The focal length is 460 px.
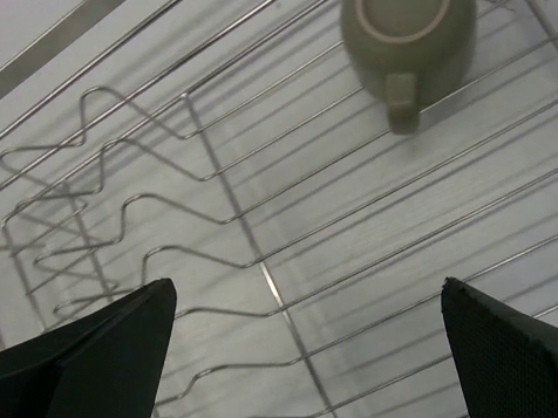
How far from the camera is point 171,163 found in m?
0.325

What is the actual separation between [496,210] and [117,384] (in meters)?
0.216

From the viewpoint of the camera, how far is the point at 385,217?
27.0 centimetres

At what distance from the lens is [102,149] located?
0.344 metres

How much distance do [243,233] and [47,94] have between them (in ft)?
0.661

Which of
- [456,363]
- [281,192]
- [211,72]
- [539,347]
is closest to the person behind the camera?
[539,347]

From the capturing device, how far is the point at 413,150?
26.8cm

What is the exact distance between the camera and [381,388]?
0.869 ft

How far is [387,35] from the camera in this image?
20.4cm

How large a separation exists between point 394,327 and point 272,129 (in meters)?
0.145

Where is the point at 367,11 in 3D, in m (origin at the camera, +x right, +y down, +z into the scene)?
(0.039, -0.088, 0.205)

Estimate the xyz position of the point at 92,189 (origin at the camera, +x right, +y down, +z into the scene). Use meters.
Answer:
(-0.137, -0.014, 0.348)

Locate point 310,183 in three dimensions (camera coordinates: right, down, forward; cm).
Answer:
(2.0, -1.6, 28.9)

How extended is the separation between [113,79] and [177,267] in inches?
5.87

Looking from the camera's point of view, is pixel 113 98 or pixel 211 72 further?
pixel 113 98

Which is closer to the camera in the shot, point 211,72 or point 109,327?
point 109,327

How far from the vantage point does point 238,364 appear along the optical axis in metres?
0.295

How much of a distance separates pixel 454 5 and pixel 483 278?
0.142 m

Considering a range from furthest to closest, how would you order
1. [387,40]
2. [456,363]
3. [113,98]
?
[113,98]
[387,40]
[456,363]

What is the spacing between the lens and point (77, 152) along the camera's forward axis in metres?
0.355

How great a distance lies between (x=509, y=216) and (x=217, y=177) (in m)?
0.182

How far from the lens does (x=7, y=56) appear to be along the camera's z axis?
0.391 meters

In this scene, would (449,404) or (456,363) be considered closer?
(456,363)
